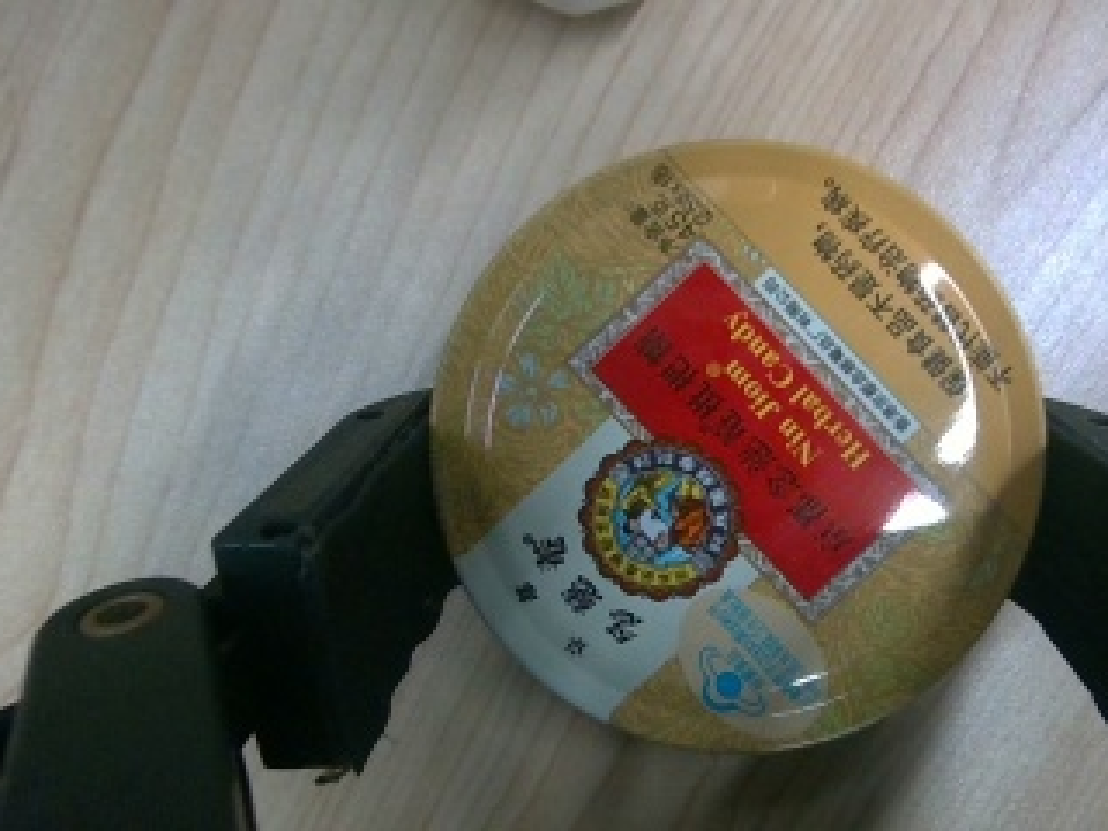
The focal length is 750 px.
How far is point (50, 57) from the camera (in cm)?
11.2
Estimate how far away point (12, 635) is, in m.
0.113
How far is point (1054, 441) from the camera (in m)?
0.082
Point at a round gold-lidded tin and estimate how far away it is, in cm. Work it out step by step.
Pixel: (739, 434)
Endpoints: (434, 446), (1040, 446)
Size in pixels = 1040 - 434 = 606 px
True size ≈ 6.3 cm
Depth = focal length · true size / size in pixels = 750 · 6.3 / 606 = 7.8 cm
